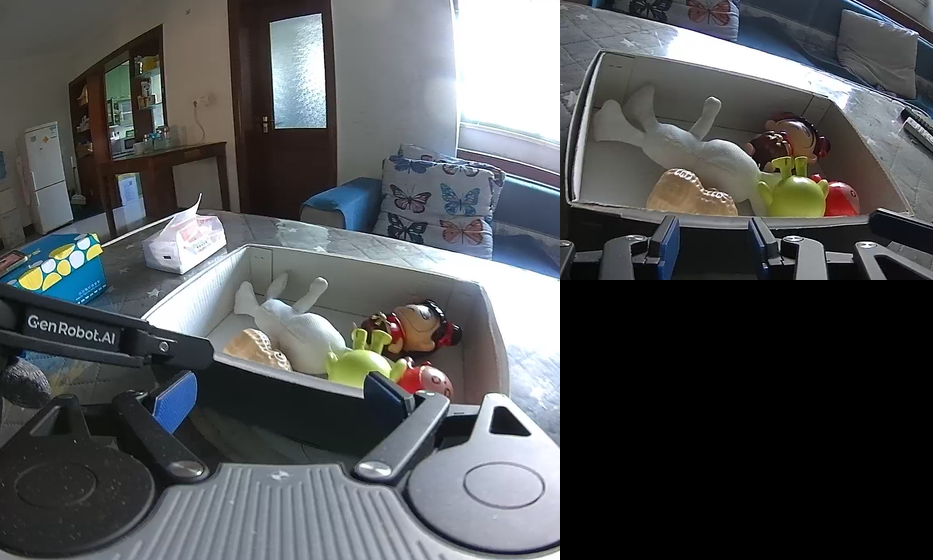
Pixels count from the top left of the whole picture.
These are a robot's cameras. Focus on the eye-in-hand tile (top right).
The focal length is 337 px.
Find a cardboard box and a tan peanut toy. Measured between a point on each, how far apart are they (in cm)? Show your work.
Cardboard box: pixel (585, 114), depth ≈ 23.7 cm
Tan peanut toy: pixel (689, 194), depth ≈ 23.7 cm
Gap in the image plane ≈ 9.7 cm
Depth gap = 23.7 - 23.7 = 0.0 cm
Distance = √(gap in the image plane² + depth gap²) = √(9.7² + 0.0²) = 9.7 cm
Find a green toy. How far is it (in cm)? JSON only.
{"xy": [796, 195], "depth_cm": 26.0}
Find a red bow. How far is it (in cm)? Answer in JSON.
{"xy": [823, 148], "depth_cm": 35.1}
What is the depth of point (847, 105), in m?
0.577
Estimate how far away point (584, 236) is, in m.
0.179
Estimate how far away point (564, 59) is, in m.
0.394
